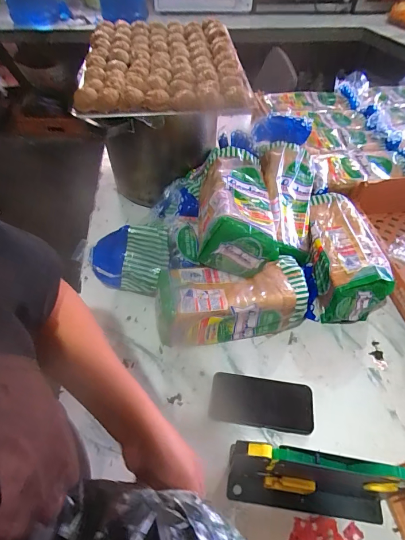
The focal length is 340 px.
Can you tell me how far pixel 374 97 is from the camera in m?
1.093

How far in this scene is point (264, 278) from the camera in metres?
0.635

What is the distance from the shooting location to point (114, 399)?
0.374 m

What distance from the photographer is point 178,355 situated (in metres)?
0.624

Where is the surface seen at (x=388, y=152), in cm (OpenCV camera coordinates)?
(48.3, -30.6, 89.0)

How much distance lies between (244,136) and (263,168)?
0.298 feet

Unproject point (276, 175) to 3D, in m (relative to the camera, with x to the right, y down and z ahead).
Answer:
(0.156, -0.199, 0.724)

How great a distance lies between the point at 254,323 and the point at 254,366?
0.079m

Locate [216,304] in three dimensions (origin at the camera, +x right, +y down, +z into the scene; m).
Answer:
(0.024, 0.059, 0.579)

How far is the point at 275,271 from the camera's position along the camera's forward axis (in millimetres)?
639

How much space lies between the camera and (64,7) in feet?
6.781

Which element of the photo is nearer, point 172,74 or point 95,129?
point 172,74

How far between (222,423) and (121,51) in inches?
30.16

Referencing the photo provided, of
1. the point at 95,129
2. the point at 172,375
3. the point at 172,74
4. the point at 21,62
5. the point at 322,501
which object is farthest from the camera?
the point at 21,62

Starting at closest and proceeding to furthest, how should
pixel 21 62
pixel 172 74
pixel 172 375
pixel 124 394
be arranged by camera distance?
pixel 124 394 < pixel 172 375 < pixel 172 74 < pixel 21 62

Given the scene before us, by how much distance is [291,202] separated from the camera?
710mm

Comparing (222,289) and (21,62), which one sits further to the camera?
(21,62)

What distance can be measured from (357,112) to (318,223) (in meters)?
0.541

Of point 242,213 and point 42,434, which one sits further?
point 242,213

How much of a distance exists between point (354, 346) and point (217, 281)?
11.40 inches

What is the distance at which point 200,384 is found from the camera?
0.595 metres

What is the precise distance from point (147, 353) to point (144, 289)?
13.1cm

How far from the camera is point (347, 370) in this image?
619 millimetres
